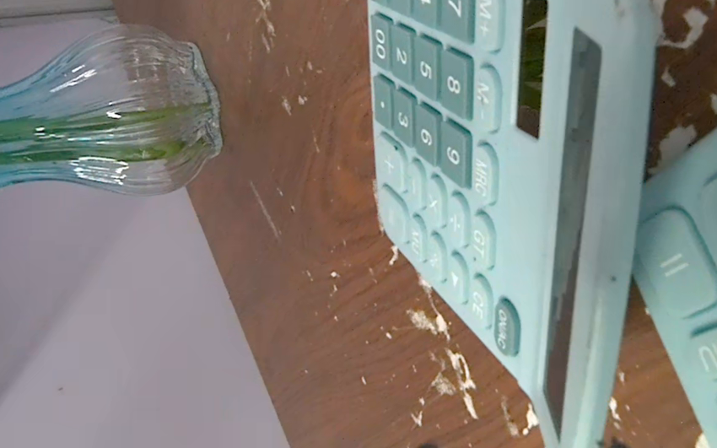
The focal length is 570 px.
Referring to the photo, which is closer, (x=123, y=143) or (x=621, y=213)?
(x=621, y=213)

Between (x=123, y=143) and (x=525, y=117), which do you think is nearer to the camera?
(x=525, y=117)

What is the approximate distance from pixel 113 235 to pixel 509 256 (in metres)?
0.524

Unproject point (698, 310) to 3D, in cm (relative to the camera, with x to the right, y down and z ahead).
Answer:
(7.7, 1.9, 11.7)

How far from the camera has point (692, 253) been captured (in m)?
0.115

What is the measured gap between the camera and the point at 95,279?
23.65 inches

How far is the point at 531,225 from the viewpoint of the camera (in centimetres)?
14.5

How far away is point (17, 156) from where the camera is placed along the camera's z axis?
410 mm

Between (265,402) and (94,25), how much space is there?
1.341 feet

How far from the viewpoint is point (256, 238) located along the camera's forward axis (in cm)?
44.1

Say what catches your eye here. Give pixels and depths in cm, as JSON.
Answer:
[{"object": "angled teal calculator", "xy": [491, 159], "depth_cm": 15.4}]

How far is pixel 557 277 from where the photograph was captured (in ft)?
0.440

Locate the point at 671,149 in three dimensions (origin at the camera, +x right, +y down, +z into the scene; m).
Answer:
(0.079, -0.017, 0.129)

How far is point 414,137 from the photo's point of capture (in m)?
0.197

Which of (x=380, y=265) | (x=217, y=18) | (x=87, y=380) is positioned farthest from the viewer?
(x=87, y=380)

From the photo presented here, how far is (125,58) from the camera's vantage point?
1.369 ft

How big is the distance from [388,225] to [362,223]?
0.189ft

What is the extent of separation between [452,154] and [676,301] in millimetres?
78
